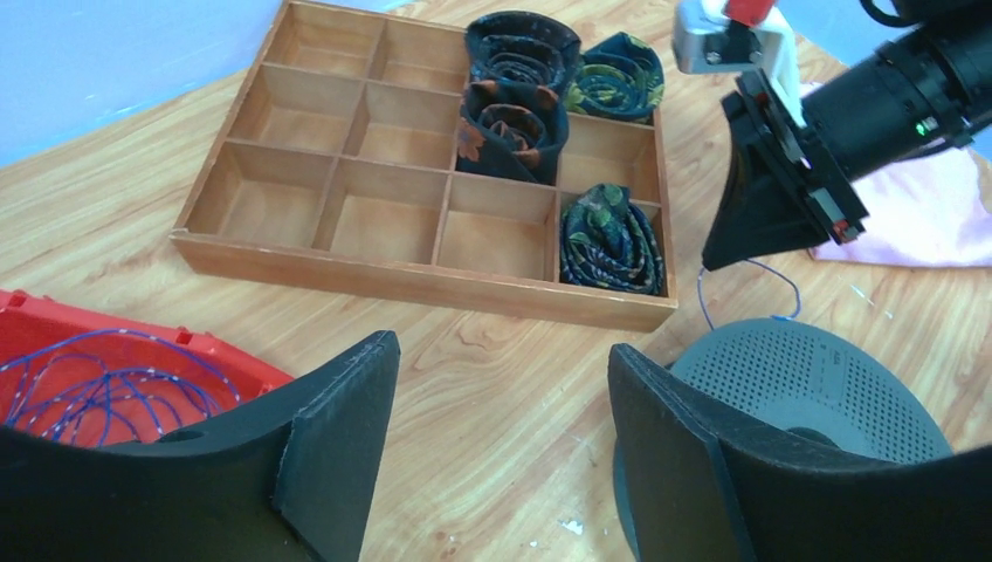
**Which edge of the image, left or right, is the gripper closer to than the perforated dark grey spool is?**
left

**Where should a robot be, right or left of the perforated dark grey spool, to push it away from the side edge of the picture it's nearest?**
right

